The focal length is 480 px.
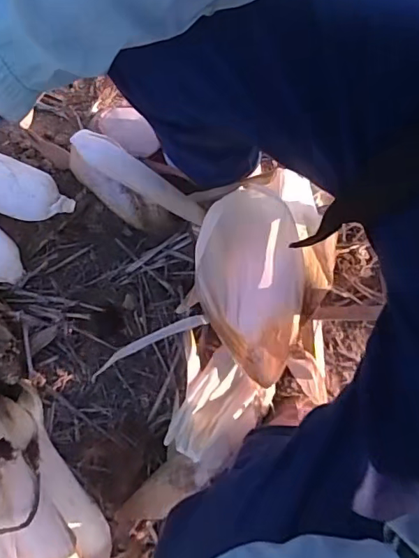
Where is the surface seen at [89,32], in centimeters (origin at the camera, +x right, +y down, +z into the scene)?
(-5.4, -11.0, 19.2)

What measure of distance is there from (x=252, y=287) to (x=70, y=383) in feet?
0.82

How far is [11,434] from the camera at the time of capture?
54.0 cm

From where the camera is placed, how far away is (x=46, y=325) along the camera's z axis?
60.3 centimetres

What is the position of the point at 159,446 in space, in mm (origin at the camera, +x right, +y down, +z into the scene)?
(-69, 191, 623)

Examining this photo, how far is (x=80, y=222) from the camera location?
630mm

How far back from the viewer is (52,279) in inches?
24.43

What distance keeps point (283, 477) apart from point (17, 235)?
0.46 m

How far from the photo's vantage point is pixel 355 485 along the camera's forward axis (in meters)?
0.28

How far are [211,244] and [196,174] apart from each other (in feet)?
0.28

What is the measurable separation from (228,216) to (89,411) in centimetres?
29.0

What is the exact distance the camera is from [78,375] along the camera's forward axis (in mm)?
605

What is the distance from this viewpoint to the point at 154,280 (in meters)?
0.64

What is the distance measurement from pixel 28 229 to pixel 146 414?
27.5cm

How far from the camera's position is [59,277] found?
24.58 inches

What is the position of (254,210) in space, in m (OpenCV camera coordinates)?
(0.048, -0.089, 0.588)

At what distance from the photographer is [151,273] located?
2.096 ft

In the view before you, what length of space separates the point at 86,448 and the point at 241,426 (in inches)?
7.43
